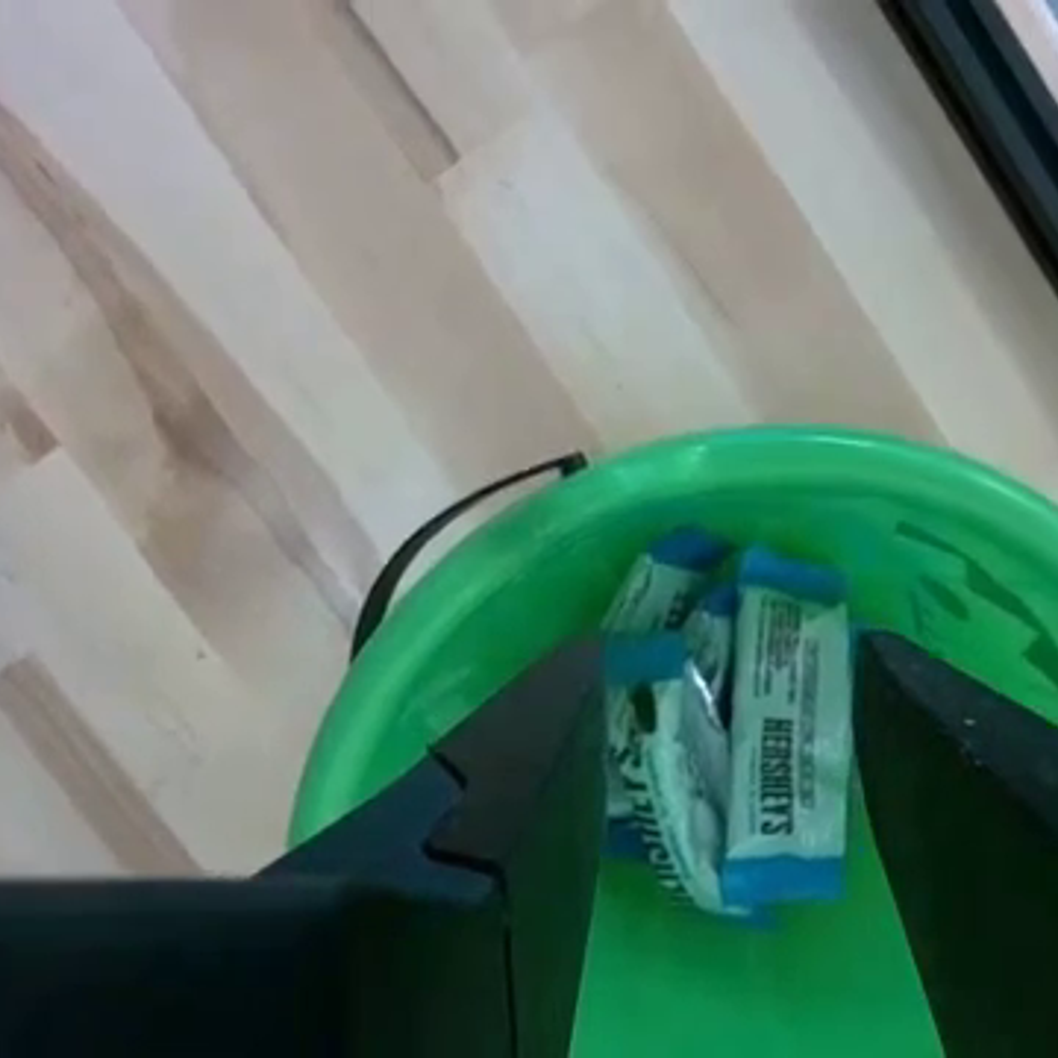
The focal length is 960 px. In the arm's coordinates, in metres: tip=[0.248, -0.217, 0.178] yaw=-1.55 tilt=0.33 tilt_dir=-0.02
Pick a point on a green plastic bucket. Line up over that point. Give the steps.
Green plastic bucket: at (724, 971)
Spot straight below the gripper: (696, 574)
Error right in the picture ≈ 0.007 m
Error up in the picture ≈ -0.103 m
Picture right, in the arm's axes = (cos(yaw), sin(yaw)) = (cos(-1.55), sin(-1.55)) = (0.021, -1.000)
Picture up, in the arm's axes = (-sin(yaw), cos(yaw)) = (1.000, 0.021)
Move = error right * picture right + error up * picture up = 0.007 * (0.021, -1.000) + (-0.103) * (1.000, 0.021) = (-0.103, -0.009) m
Target = tip + move = (0.248, -0.217) + (-0.103, -0.009) = (0.145, -0.226) m
Length of the move = sqrt((-0.103)^2 + (-0.009)^2) = 0.103 m
Lined up before the move (within 0.02 m)? 0.103 >= 0.02, so no
